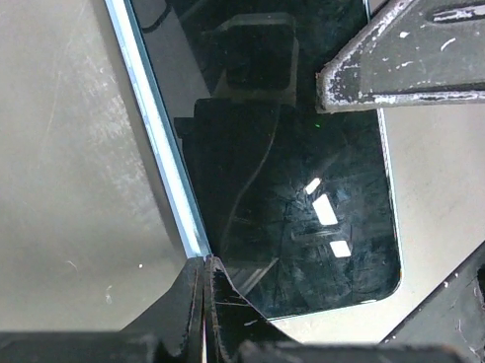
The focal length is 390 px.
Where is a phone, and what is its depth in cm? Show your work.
Pixel: (279, 186)
Endpoints: (155, 154), (381, 121)
Apparent size = √((381 - 155)² + (154 - 121)²) = 228 px
Real size ≈ 8.3 cm
Distance from the camera = focal length × real size / apparent size = 390 × 8.3 / 228 = 14.2 cm
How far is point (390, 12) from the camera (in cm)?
11.0
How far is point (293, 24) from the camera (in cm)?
12.6
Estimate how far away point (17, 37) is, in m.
0.118
